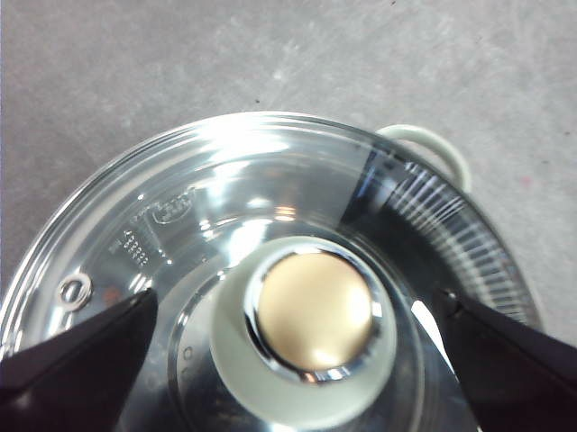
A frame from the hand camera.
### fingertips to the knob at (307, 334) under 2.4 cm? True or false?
True

